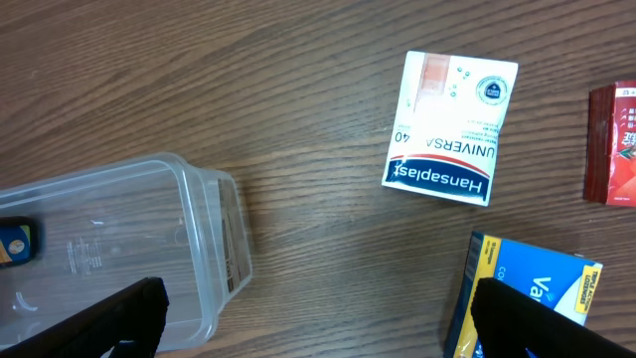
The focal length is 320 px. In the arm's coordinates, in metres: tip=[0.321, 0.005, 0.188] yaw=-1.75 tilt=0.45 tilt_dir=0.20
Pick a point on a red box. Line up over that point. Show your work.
Red box: at (610, 177)
Spot straight below the gripper: (355, 214)
Offset right in the image ≈ 0.182 m
Offset up in the image ≈ 0.034 m
Image right, in the arm's axes = (cos(yaw), sin(yaw)) = (cos(-1.75), sin(-1.75)) = (-0.178, -0.984)
Image up, in the arm's axes = (-sin(yaw), cos(yaw)) = (0.984, -0.178)
Move = offset right × image right + offset up × image up = 0.182 × (-0.178, -0.984) + 0.034 × (0.984, -0.178) = (0.001, -0.185) m
Target = tip + move = (0.321, 0.005) + (0.001, -0.185) = (0.322, -0.180) m
Distance to move = √(0.001² + (-0.185)²) = 0.185 m
Already lined up (within 0.02 m)? 0.185 ≥ 0.02, so no
